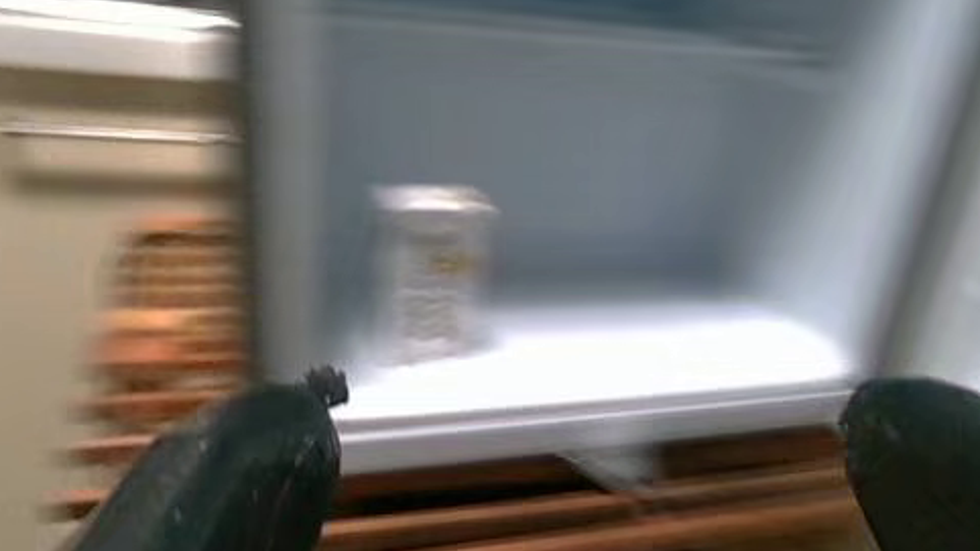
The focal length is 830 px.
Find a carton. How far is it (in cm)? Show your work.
Pixel: (432, 269)
Opposite edges: (429, 358), (435, 186)
Span in pixels = sqrt((435 - 429)**2 + (358 - 186)**2) = 172 px
Physical span ~ 9.9 cm
Distance = focal length * physical span / span in pixels = 830 * 9.9 / 172 = 47.8 cm
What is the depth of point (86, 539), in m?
0.062
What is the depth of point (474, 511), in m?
0.429
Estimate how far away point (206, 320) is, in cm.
56.5
